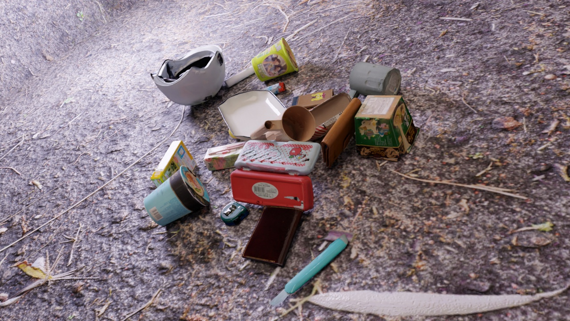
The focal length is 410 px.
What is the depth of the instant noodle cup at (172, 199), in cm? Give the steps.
Opposite edges: (152, 220), (199, 179)
Actual size ≈ 14.4 cm
Size in pixels = √((199 - 152)² + (220 - 179)²) = 62 px
Depth = focal length · actual size / size in pixels = 410 · 14.4 / 62 = 95.2 cm
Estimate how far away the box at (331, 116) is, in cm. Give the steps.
Opposite edges: (346, 93), (309, 139)
Actual size ≈ 14.4 cm
Size in pixels = √((346 - 309)² + (139 - 93)²) = 59 px
Depth = focal length · actual size / size in pixels = 410 · 14.4 / 59 = 100.1 cm
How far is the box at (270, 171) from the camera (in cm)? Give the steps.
Opposite edges: (230, 178), (310, 178)
Actual size ≈ 17.2 cm
Size in pixels = 310 - 230 = 80 px
Depth = focal length · actual size / size in pixels = 410 · 17.2 / 80 = 88.2 cm
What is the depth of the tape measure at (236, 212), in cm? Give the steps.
Opposite edges: (225, 223), (244, 206)
Actual size ≈ 5.7 cm
Size in pixels = √((244 - 225)² + (223 - 206)²) = 25 px
Depth = focal length · actual size / size in pixels = 410 · 5.7 / 25 = 93.5 cm
